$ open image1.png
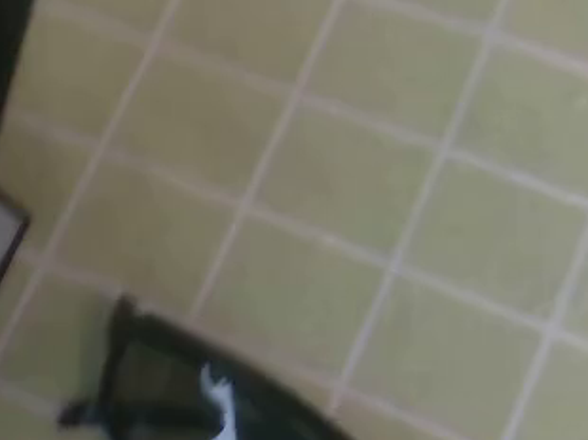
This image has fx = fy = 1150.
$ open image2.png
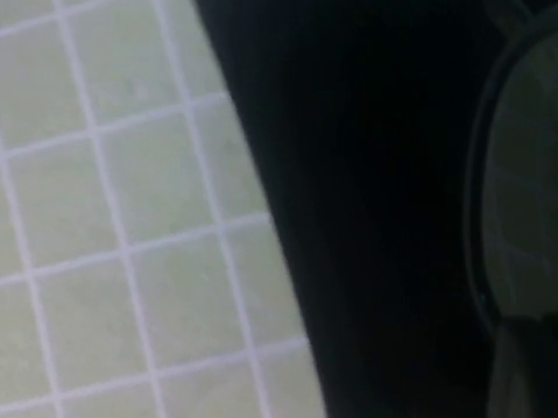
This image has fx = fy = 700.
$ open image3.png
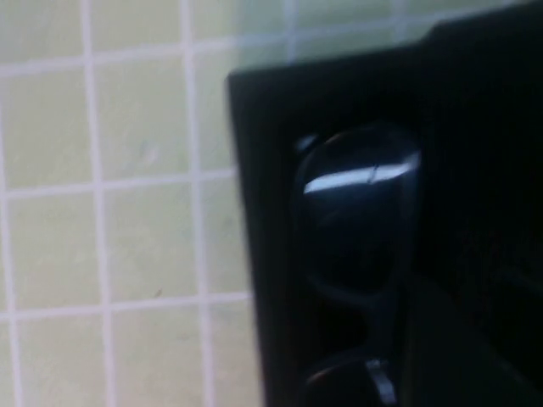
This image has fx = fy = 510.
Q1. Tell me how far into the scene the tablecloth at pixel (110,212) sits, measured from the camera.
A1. Depth: 21.3 cm.

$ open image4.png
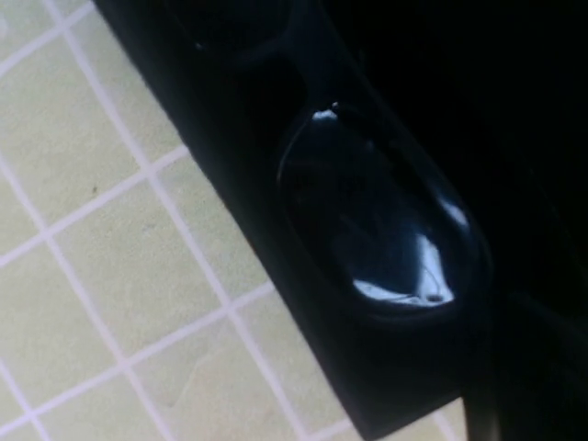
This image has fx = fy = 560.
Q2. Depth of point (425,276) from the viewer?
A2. I'd say 13.1 cm.

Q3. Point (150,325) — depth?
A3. Looks like 18.0 cm.

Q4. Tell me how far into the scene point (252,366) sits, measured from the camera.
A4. Depth: 17.8 cm.

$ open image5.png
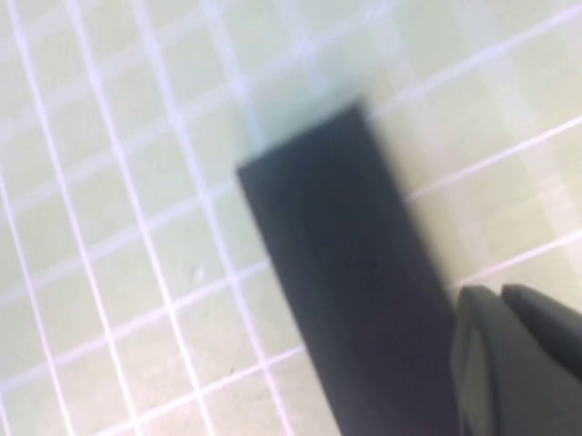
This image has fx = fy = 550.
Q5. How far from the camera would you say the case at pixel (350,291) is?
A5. I'd estimate 27.0 cm.

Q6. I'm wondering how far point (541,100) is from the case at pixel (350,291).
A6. Somewhere around 14.3 cm.

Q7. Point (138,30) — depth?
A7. Roughly 36.0 cm.

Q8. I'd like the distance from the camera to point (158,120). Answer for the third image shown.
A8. Approximately 21.2 cm.

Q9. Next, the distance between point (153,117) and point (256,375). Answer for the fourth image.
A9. It's about 8.7 cm.

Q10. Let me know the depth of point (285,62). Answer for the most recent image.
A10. I'd say 33.0 cm.

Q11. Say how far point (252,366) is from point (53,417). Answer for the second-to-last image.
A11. ~7.1 cm

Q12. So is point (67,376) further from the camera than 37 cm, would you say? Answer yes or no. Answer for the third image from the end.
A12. No.

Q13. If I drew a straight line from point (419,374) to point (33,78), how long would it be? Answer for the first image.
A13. Approximately 15.6 cm.

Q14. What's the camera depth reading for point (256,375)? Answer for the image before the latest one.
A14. Its depth is about 17.9 cm.

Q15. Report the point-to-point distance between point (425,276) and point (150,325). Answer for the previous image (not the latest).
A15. My estimate is 9.3 cm.

